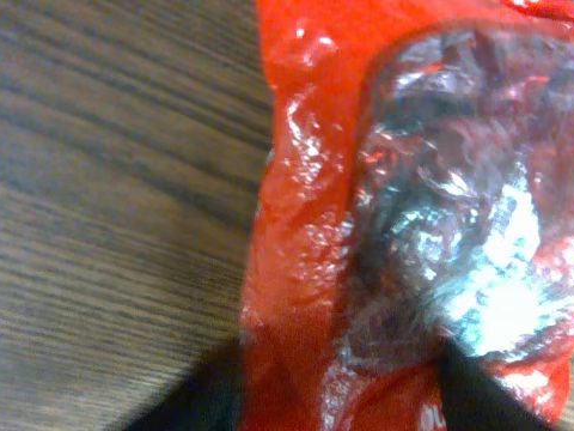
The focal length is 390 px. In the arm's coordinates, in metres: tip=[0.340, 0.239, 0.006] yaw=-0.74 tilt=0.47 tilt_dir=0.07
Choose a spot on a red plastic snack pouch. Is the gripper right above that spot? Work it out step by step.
Red plastic snack pouch: at (459, 103)
Going straight down, the gripper lands at: (337, 356)
Offset right in the picture ~ 0.029 m
Offset up in the picture ~ 0.062 m
Picture right, in the arm's axes = (cos(yaw), sin(yaw)) = (cos(-0.74), sin(-0.74)) = (0.738, -0.674)
Picture up, in the arm's axes = (-sin(yaw), cos(yaw)) = (0.674, 0.738)
Move = offset right * picture right + offset up * picture up = 0.029 * (0.738, -0.674) + 0.062 * (0.674, 0.738) = (0.063, 0.026) m
Target = tip + move = (0.340, 0.239) + (0.063, 0.026) = (0.403, 0.265) m
Distance to move = sqrt(0.063**2 + 0.026**2) = 0.068 m
Lined up (within 0.02 m)? 0.068 >= 0.02, so no
